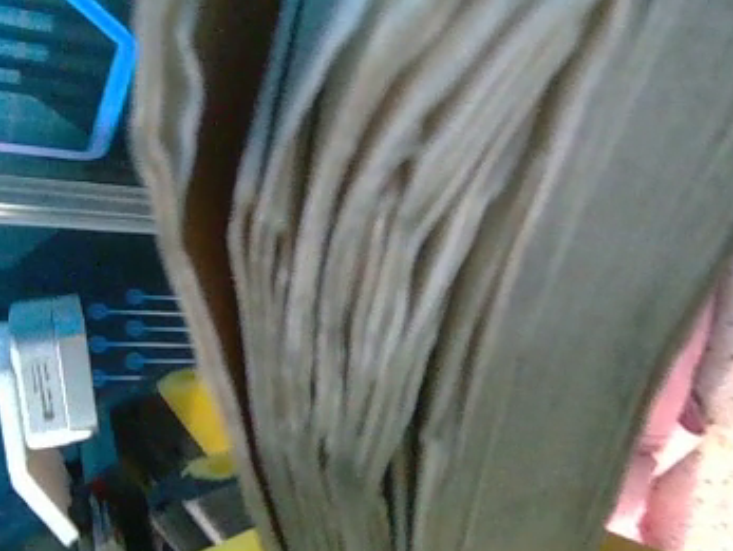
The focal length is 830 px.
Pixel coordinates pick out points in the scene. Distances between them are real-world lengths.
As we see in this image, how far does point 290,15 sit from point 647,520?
12.70 inches

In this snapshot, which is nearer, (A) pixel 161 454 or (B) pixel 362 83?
(B) pixel 362 83

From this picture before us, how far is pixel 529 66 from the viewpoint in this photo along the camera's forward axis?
0.048 m

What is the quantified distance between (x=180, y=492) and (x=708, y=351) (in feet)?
0.640

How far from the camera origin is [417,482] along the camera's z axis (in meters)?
0.056

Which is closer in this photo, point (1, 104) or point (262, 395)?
point (262, 395)

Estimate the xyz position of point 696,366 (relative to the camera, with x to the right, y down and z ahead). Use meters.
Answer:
(0.126, 0.035, 0.310)

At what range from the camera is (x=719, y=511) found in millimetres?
298

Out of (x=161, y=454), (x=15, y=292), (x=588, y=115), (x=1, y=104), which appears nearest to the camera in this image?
(x=588, y=115)

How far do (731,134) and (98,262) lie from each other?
937 millimetres

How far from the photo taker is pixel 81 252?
92.5 cm

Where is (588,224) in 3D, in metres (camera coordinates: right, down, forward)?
(0.014, -0.003, 0.050)

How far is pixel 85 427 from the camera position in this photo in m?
0.283

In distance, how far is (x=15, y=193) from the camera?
2.929 feet

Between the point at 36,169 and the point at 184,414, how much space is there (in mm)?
625

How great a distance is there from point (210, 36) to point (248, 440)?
2.7 cm

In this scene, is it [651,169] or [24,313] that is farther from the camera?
[24,313]

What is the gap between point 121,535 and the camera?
0.949ft

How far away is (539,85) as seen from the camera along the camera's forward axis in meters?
0.048

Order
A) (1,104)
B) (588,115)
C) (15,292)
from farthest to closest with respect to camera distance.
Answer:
(15,292) > (1,104) > (588,115)

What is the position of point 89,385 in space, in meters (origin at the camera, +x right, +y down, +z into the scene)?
(-0.091, 0.036, 0.282)

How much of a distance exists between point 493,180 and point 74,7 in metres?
0.676

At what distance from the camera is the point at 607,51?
4.7cm
